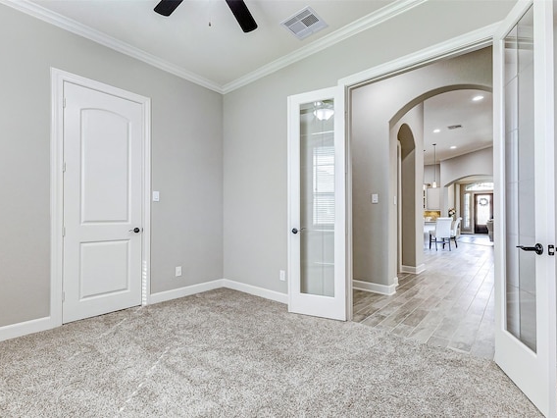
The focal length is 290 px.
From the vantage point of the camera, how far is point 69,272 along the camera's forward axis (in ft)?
9.35

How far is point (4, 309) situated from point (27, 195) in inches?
39.4

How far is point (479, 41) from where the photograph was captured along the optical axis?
222cm

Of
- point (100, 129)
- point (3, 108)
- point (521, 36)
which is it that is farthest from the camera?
point (100, 129)

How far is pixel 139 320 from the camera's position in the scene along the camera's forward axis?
116 inches

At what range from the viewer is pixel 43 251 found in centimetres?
269

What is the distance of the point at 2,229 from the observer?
8.08 feet

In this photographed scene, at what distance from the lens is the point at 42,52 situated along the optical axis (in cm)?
269

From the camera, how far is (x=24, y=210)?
258 cm

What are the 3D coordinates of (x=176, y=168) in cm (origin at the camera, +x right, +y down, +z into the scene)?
(-134, -53, 378)

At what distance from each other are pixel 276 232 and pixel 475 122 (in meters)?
6.76

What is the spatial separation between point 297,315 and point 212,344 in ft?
3.42

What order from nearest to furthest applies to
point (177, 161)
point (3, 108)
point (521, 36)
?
point (521, 36) < point (3, 108) < point (177, 161)

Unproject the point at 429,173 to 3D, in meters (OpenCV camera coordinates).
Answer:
(7.09, -1.69, 13.96)

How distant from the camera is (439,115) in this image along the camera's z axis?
6.93m

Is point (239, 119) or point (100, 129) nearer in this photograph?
point (100, 129)

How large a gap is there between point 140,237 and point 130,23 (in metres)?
2.25

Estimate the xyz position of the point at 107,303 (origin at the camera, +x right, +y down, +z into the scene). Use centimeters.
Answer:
(-186, 103, 312)

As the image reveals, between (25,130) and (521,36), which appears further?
(25,130)

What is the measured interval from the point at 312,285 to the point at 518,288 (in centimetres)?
179

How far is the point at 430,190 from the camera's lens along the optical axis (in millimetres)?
13635

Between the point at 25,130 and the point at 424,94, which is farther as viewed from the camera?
the point at 424,94

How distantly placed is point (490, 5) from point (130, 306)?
4.32 meters
